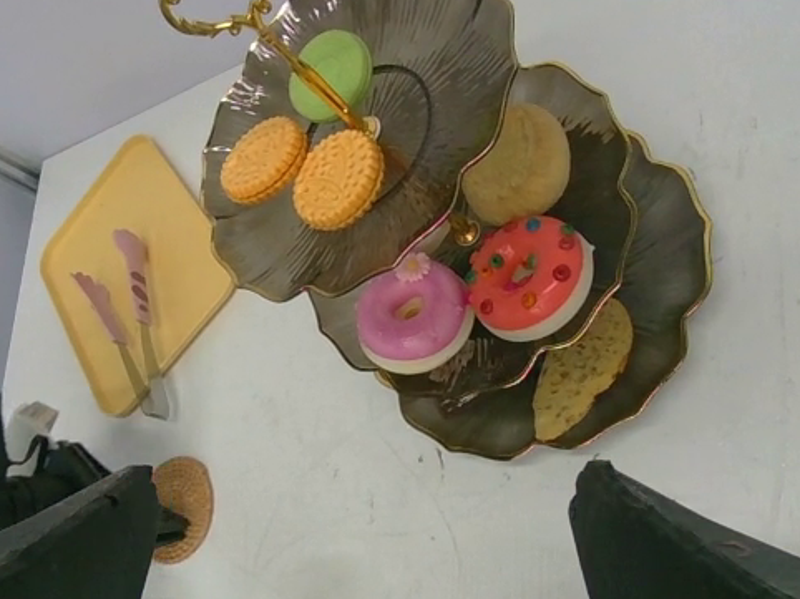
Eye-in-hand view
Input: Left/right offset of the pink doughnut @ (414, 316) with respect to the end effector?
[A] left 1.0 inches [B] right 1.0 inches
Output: B
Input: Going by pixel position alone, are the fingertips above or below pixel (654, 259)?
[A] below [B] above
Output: A
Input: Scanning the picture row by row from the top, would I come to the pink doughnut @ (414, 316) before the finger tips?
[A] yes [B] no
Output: A
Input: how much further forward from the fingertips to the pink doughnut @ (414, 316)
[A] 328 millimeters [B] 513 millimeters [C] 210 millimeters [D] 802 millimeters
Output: C
